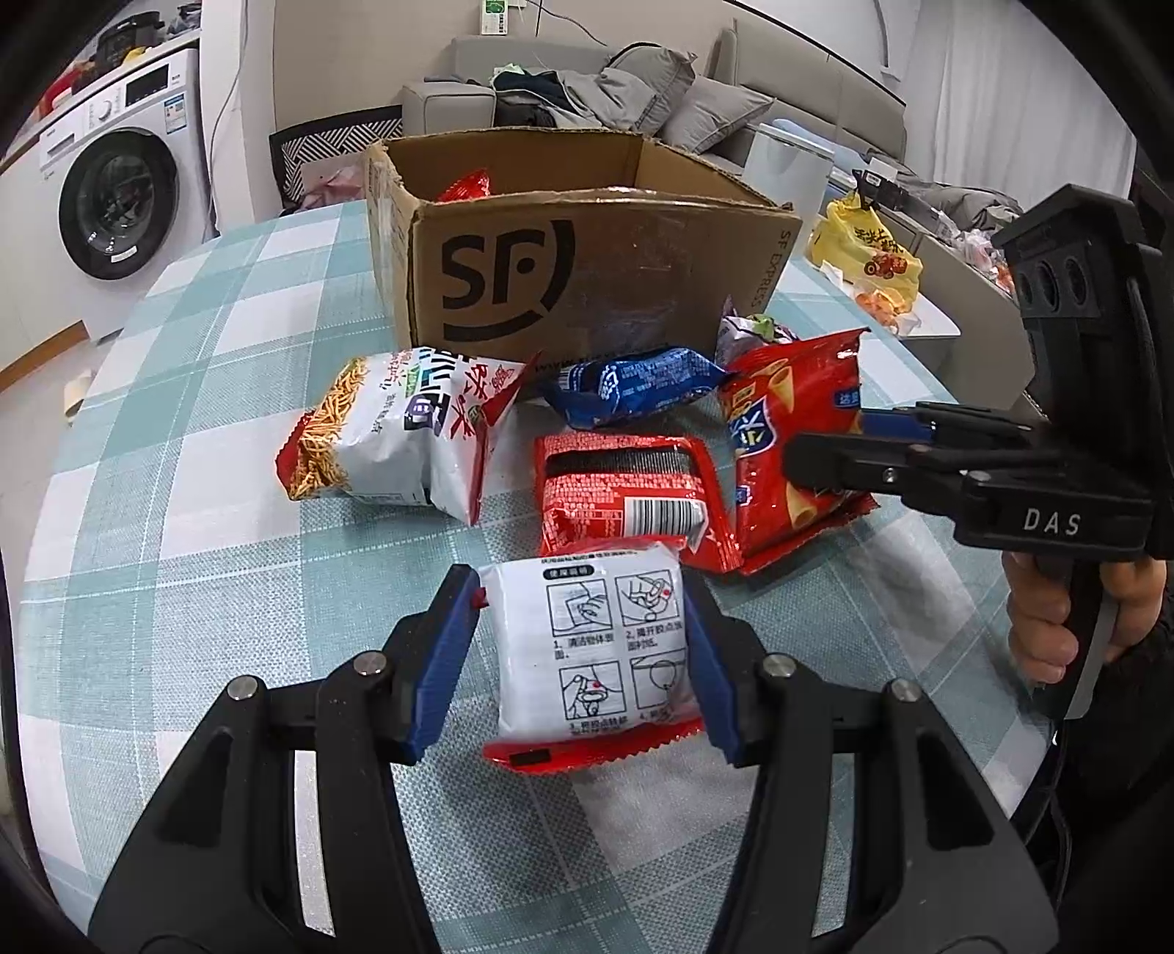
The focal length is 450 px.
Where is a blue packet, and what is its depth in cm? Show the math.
Pixel: (632, 382)
Edge pixels: (625, 355), (640, 417)
Size in pixels = sqrt((640 - 625)^2 + (417 - 355)^2) = 64 px
True size: about 2.7 cm
Depth = focal length * true size / size in pixels = 450 * 2.7 / 64 = 19.0 cm
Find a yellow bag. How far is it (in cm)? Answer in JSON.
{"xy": [866, 250], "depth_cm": 66.5}
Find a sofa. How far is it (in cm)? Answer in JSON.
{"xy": [447, 108], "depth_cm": 87.3}
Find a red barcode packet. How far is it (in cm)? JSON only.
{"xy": [632, 500], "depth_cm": 16.3}
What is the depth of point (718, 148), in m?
1.546
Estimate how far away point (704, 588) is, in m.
0.108
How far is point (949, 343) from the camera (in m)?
0.743
